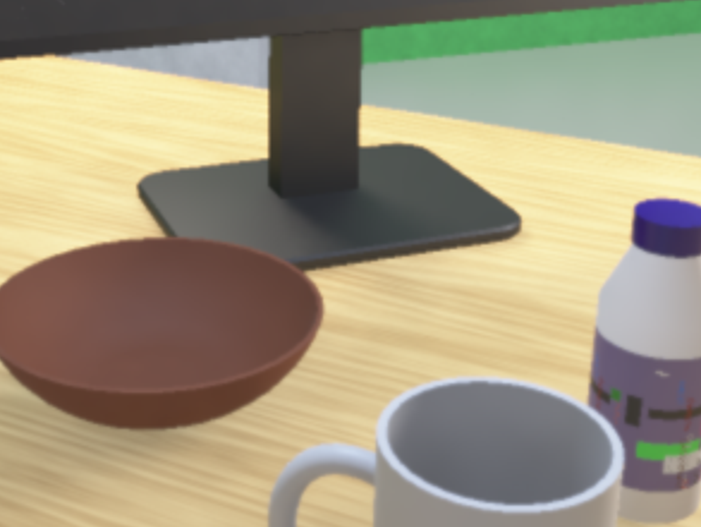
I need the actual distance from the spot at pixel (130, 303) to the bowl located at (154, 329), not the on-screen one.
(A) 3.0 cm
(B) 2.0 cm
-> (B) 2.0 cm
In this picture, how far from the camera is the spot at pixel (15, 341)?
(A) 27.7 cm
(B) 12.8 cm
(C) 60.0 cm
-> (C) 60.0 cm
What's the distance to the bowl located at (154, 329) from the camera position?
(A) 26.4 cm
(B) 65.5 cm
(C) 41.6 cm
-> (B) 65.5 cm
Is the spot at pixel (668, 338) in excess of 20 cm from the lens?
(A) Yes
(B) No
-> (A) Yes
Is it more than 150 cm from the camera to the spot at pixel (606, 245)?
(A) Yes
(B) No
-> (B) No
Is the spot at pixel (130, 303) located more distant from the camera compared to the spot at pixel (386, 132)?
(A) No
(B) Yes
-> (A) No
